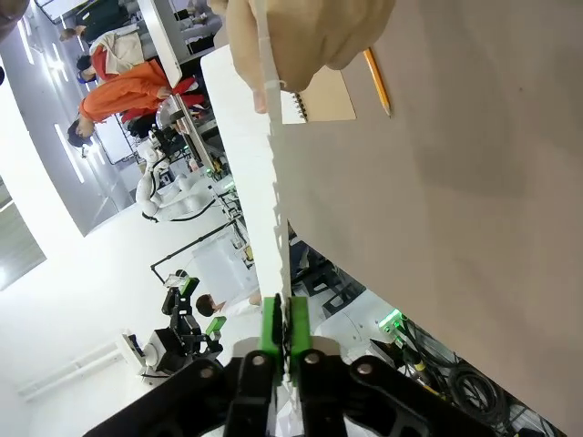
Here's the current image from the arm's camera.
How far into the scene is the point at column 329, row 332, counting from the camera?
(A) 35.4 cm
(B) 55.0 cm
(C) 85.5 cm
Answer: C
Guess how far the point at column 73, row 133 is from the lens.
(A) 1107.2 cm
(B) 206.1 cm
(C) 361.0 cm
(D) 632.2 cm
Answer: B
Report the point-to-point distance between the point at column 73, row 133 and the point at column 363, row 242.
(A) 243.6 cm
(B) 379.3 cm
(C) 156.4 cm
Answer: A
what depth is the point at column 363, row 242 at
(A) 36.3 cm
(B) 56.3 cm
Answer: B
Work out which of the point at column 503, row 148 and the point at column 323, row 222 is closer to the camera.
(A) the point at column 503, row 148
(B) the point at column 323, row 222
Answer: A
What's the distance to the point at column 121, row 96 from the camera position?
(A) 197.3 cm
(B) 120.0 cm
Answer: A
